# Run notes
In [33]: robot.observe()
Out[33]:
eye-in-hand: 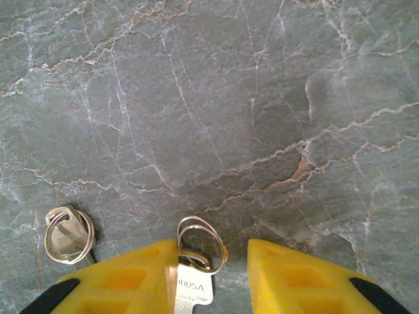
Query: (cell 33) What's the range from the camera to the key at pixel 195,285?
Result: 10.0 centimetres.
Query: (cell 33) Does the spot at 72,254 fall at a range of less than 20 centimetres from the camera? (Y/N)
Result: Y.
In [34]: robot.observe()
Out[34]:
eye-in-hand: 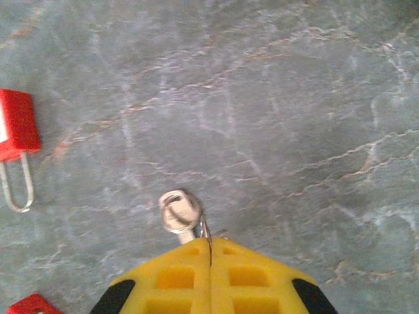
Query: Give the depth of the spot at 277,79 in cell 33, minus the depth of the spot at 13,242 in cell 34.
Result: -12.5 centimetres.
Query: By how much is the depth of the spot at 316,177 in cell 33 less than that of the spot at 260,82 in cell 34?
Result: 4.7 centimetres.
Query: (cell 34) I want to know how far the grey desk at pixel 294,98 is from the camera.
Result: 12.6 centimetres.
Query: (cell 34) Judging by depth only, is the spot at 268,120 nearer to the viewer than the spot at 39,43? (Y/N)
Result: Y.
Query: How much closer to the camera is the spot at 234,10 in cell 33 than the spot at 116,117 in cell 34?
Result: 8.3 centimetres.
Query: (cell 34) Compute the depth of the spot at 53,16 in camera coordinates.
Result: 18.5 centimetres.
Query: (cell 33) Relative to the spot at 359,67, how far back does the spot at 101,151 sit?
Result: 2.7 centimetres.
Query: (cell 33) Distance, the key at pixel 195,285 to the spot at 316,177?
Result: 6.1 centimetres.
